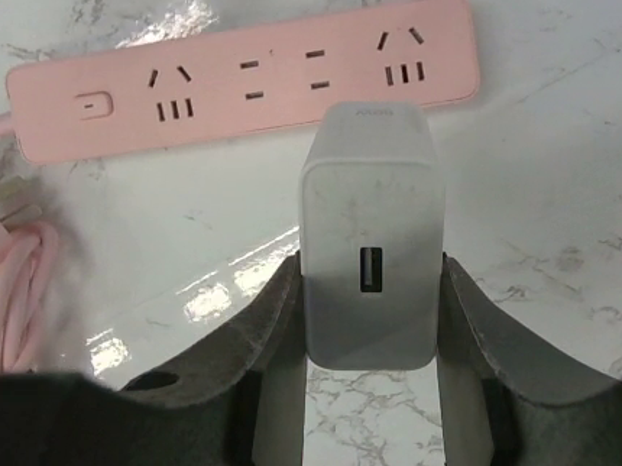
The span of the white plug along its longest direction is 2.7 inches.
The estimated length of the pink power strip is 7.9 inches.
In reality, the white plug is 1.2 inches wide.
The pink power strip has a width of 1.7 inches.
